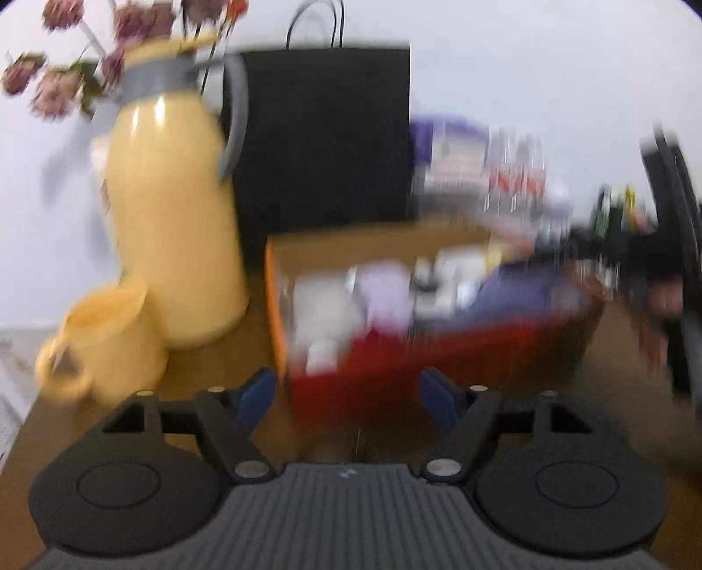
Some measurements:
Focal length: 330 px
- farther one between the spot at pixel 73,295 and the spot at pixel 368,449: The spot at pixel 73,295.
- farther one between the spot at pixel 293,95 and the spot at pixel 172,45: The spot at pixel 293,95.
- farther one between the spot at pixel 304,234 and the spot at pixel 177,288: The spot at pixel 304,234.
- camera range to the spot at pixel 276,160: 40 cm.
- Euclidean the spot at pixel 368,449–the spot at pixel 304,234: 32 cm.
